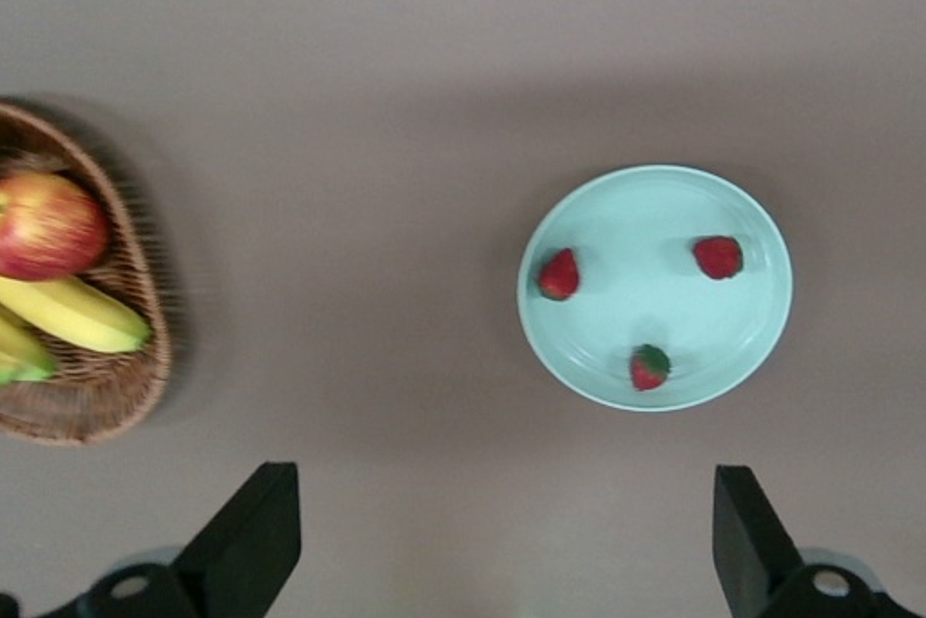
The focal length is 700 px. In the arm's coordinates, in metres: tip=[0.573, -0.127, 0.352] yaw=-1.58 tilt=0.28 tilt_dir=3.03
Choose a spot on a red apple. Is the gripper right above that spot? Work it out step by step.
Red apple: pixel (35, 223)
Spot straight below the gripper: (551, 125)
Error right in the image ≈ -0.334 m
Error up in the image ≈ -0.044 m
Image right, in the arm's axes = (cos(yaw), sin(yaw)) = (cos(-1.58), sin(-1.58)) = (-0.009, -1.000)
Image up, in the arm's axes = (-sin(yaw), cos(yaw)) = (1.000, -0.009)
Move = error right · image right + error up · image up = -0.334 · (-0.009, -1.000) + (-0.044) · (1.000, -0.009) = (-0.041, 0.334) m
Target = tip + move = (0.573, -0.127) + (-0.041, 0.334) = (0.532, 0.207) m
Distance to move = √((-0.041)² + 0.334²) = 0.337 m
Lined up (within 0.02 m)? 0.337 ≥ 0.02, so no
